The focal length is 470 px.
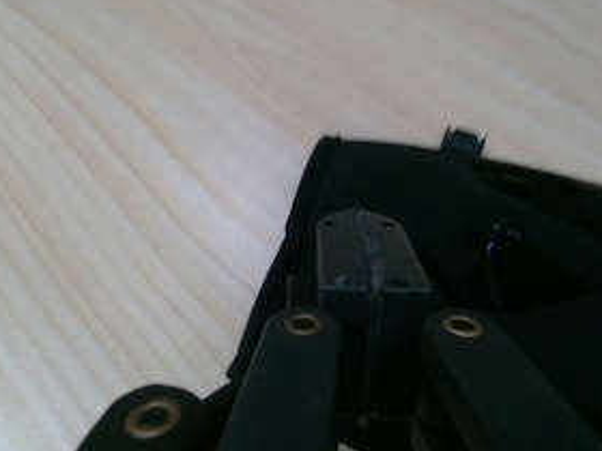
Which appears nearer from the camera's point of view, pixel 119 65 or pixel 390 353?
pixel 390 353

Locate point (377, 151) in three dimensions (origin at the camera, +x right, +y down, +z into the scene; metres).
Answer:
(0.023, -0.022, 0.139)

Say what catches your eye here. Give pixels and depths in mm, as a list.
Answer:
- black fabric glove (413,200): 119 mm

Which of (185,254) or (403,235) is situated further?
(185,254)

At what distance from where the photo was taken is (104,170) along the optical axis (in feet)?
0.53

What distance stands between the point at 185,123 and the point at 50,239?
0.195ft

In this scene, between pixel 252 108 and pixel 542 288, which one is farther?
pixel 252 108

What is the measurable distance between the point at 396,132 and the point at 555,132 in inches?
2.22

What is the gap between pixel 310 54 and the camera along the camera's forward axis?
183 mm

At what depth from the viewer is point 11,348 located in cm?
13.3

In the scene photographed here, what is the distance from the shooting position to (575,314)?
0.10 meters

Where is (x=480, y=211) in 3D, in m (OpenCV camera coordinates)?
(0.044, -0.003, 0.114)

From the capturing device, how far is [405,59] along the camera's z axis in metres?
0.18

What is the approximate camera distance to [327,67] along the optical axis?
179mm

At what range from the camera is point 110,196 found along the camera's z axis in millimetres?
155

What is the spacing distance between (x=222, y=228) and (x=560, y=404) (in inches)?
4.40

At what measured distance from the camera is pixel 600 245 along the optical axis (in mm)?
114

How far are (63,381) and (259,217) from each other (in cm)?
7.2
